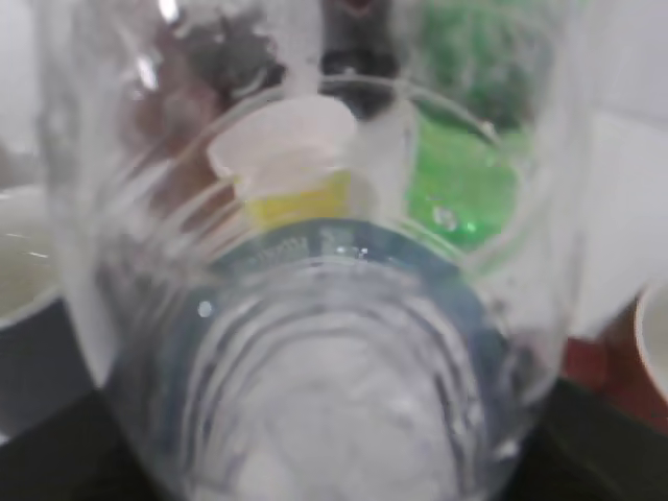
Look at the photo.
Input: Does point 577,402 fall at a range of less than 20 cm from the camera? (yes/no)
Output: yes
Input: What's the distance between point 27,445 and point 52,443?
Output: 3 mm
